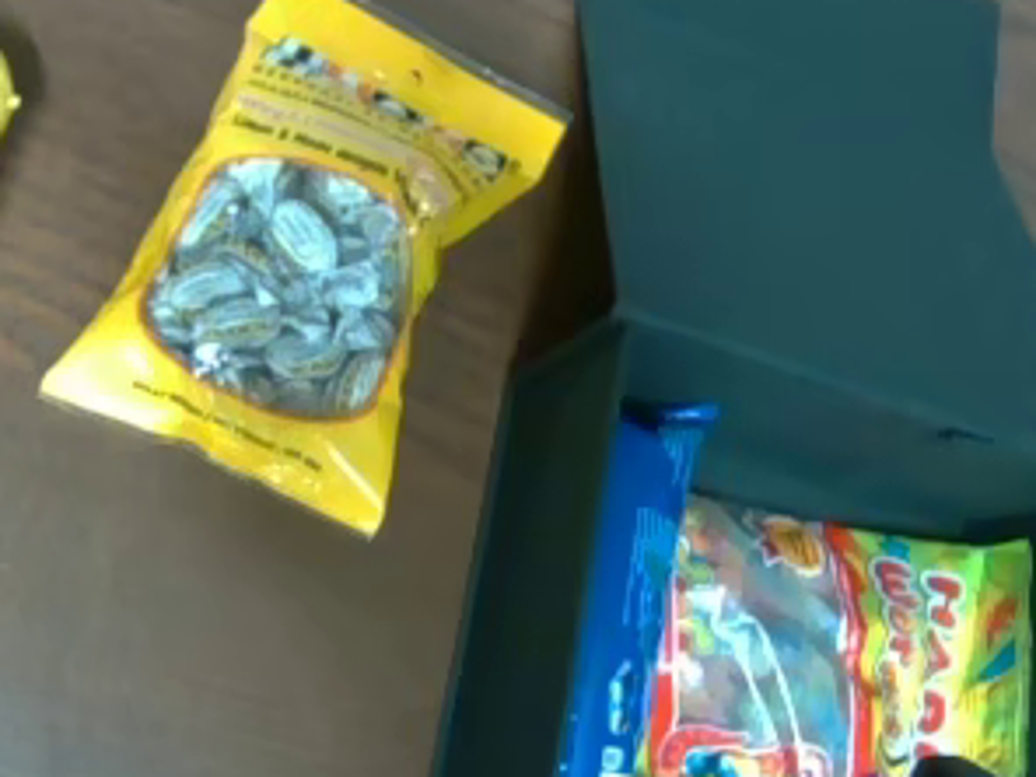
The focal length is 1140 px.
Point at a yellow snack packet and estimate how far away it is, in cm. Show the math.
Location: (369, 148)
Opposite edges: (210, 456), (409, 31)
Size in pixels = √((409 - 210)² + (456 - 31)²) = 469 px
Real size ≈ 16.0 cm
Distance = focal length × real size / size in pixels = 1140 × 16.0 / 469 = 38.9 cm
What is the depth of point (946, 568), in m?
0.418
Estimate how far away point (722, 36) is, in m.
0.458
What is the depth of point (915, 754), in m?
0.390
